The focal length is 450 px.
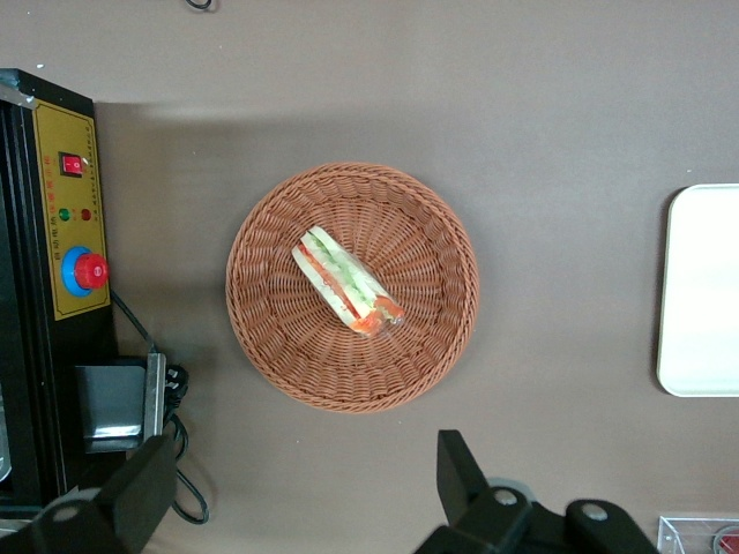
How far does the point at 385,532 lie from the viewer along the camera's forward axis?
2.040 ft

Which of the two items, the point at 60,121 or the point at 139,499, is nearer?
the point at 139,499

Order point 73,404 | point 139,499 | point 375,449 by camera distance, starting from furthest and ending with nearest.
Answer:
1. point 375,449
2. point 73,404
3. point 139,499

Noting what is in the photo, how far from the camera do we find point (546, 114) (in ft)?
1.746

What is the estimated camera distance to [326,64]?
1.756ft

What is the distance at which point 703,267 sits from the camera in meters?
0.546

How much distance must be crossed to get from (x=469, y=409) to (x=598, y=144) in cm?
36.6

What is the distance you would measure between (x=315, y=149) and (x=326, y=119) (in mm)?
38

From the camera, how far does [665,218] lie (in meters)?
0.544

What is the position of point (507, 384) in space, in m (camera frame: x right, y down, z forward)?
(0.176, 0.133, 0.583)

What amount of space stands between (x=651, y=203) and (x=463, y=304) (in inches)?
10.48

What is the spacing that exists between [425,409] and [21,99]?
0.558 meters

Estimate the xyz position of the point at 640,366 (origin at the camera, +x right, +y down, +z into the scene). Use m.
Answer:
(0.344, 0.107, 0.572)

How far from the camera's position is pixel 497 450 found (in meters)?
0.597

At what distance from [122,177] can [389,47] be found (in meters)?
0.369

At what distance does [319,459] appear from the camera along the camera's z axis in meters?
0.610

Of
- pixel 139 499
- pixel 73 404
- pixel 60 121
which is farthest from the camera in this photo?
pixel 73 404

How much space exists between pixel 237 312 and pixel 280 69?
296 mm

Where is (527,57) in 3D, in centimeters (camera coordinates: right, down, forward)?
(18.2, -26.6, 52.4)

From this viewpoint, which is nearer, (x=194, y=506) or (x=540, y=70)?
(x=540, y=70)

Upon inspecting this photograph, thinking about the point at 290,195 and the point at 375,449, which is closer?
the point at 290,195

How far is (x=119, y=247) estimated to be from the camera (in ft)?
1.897

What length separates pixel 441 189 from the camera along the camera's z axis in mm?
550
